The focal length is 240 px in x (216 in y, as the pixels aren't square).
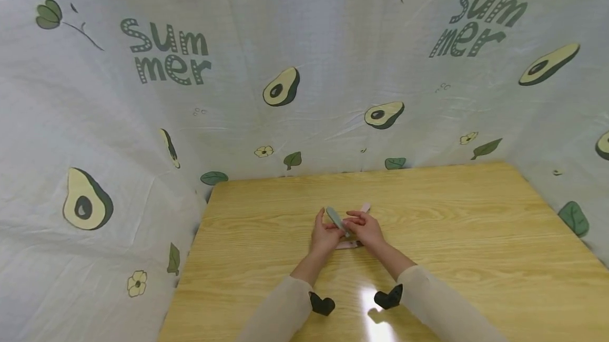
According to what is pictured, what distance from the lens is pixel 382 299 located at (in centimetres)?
45.1

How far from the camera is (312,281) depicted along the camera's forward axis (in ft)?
1.59

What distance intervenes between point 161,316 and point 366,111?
72.4cm

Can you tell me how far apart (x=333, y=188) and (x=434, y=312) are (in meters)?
0.46

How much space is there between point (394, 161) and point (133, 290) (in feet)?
2.42

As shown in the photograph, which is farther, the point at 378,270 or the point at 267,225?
the point at 267,225

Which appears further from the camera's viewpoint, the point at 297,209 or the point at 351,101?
the point at 297,209

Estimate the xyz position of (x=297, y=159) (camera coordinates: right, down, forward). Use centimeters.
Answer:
(-2.2, -4.3, 77.8)

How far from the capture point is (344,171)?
2.733ft

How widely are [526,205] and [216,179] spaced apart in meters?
0.95

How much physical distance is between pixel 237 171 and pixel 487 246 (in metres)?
0.75

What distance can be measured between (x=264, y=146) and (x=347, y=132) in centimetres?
24.5

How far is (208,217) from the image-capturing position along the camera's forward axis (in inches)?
29.70

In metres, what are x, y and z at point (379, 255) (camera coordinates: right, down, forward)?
(0.157, 0.196, 0.501)

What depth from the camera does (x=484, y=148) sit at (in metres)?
0.73

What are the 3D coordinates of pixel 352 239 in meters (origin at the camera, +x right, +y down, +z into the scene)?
(0.120, 0.191, 0.606)

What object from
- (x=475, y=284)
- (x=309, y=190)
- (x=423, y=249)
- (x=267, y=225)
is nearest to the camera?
(x=475, y=284)

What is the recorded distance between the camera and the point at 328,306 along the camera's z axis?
0.47 metres

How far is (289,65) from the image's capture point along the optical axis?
0.52m

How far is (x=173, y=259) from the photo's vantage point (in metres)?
0.58

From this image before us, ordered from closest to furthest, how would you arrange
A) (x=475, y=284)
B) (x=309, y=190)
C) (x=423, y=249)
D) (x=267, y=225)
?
(x=475, y=284), (x=423, y=249), (x=267, y=225), (x=309, y=190)

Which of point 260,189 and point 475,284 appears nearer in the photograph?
point 475,284

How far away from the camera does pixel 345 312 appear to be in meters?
0.52
